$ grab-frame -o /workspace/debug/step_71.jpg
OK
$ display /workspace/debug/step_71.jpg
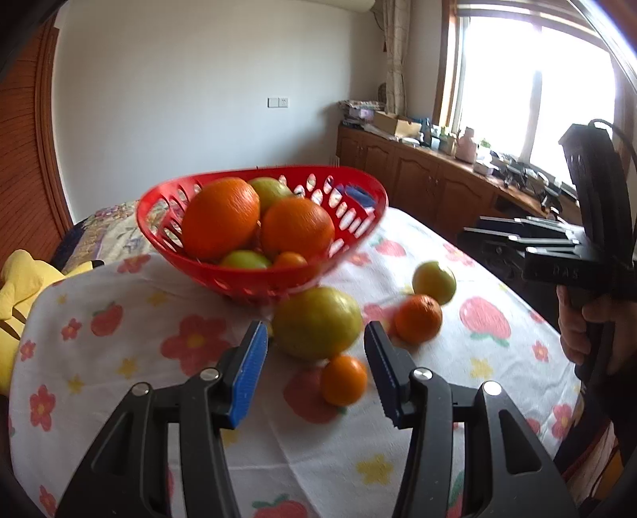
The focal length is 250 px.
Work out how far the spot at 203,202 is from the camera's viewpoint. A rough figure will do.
204 mm.
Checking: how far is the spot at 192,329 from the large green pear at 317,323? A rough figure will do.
126 mm.
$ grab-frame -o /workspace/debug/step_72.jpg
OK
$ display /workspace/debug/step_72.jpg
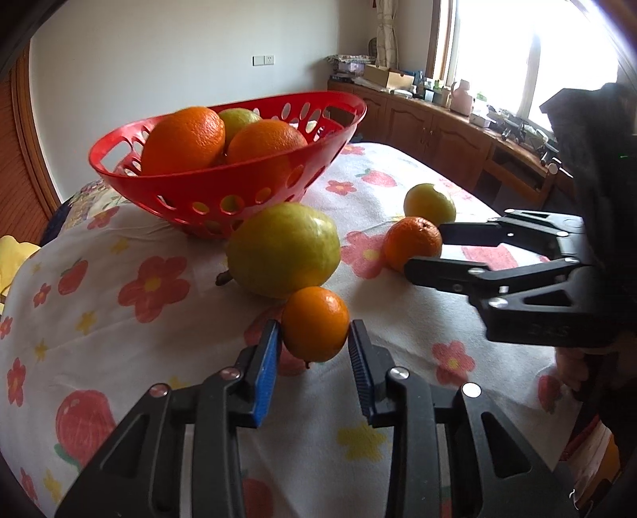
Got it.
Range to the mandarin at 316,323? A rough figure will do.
110 mm.
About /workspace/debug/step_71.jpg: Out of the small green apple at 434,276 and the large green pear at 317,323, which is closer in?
The large green pear.
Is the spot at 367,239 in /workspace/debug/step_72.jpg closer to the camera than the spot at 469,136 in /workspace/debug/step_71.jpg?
Yes.
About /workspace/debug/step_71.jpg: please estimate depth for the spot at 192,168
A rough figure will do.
1667 mm.
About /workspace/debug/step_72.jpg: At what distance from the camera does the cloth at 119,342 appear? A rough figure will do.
123 mm.
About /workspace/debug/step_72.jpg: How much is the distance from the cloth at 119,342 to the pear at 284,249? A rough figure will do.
137 mm.
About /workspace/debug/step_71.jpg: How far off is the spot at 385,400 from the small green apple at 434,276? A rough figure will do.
182 mm.
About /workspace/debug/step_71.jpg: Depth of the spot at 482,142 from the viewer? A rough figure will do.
1132 mm.
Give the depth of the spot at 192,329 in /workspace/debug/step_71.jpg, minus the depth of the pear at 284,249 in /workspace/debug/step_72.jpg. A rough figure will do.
77 mm.
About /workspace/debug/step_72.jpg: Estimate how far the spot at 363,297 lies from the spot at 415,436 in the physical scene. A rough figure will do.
117 mm.
